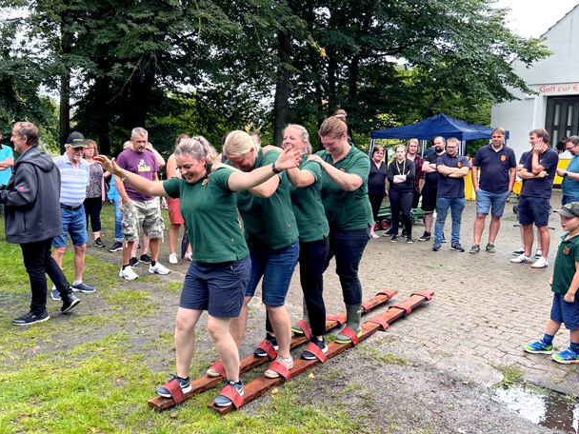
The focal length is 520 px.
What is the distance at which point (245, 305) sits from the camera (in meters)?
3.98

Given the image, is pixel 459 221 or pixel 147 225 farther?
pixel 459 221

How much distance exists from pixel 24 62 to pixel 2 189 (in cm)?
918

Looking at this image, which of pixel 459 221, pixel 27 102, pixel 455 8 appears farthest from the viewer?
pixel 455 8

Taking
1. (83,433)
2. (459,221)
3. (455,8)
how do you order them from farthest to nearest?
(455,8) > (459,221) > (83,433)

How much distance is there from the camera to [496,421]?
11.5ft

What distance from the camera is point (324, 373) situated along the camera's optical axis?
4150mm

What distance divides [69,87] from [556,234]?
12933 millimetres

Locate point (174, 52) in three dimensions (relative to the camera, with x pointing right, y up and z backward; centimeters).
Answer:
(-334, 478, -1502)

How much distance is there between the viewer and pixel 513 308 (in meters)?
5.94

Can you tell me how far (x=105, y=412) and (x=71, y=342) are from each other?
147 centimetres

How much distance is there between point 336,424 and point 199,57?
43.2ft

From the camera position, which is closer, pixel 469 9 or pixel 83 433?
pixel 83 433

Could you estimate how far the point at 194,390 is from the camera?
3.69m

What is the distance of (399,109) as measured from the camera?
1971cm

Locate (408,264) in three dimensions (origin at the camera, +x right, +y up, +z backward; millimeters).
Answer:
(1856, -741, -8318)

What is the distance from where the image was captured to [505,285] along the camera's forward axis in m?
7.04

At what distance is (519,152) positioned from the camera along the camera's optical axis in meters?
22.7

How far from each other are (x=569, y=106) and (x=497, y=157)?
1863cm

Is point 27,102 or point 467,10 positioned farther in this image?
point 467,10

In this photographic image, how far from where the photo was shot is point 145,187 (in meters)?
3.79

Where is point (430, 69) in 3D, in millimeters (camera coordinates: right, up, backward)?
(5024, 5244, -18916)

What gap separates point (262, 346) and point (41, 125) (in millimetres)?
11474
